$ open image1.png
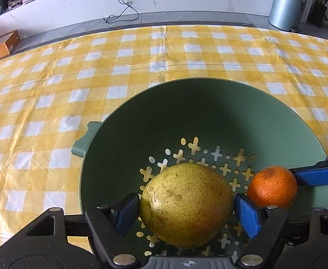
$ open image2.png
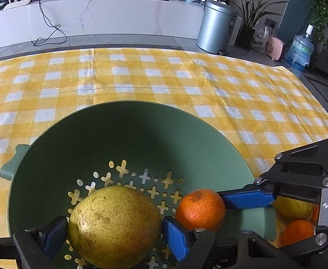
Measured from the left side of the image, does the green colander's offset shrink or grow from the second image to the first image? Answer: Grow
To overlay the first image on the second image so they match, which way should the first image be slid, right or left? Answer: Left
